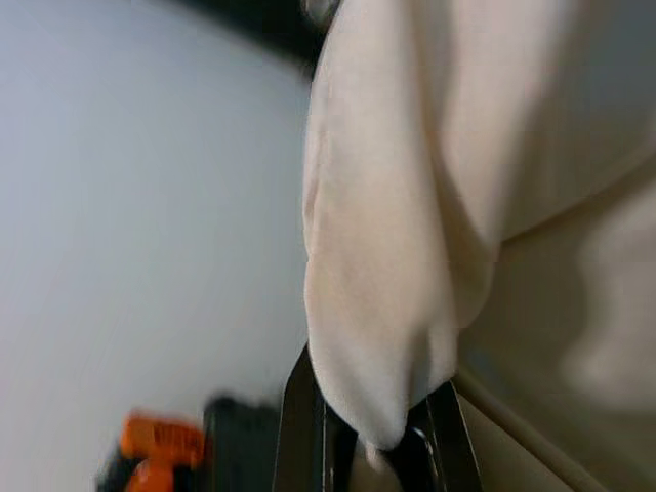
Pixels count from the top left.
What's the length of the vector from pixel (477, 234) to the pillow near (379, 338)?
0.025 m

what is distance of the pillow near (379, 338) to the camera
0.066 m

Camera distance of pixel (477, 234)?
0.073 m

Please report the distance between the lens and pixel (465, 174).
0.072 m

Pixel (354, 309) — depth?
0.067 m

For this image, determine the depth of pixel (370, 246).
0.068 m

